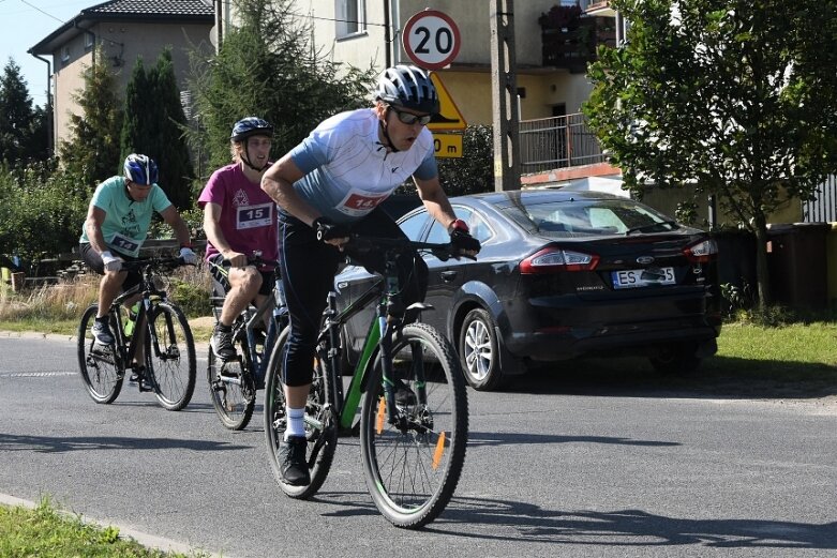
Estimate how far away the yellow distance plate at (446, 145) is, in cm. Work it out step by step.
Edge pixels: (434, 145), (462, 145)
Real span ≈ 31.4 cm
Span in the image = 462 − 434 = 28 px
Focal length ≈ 1400 px
Distance from the camera = focal length × real span ÷ span in the image = 1400 × 31.4 ÷ 28 = 1570.0 cm
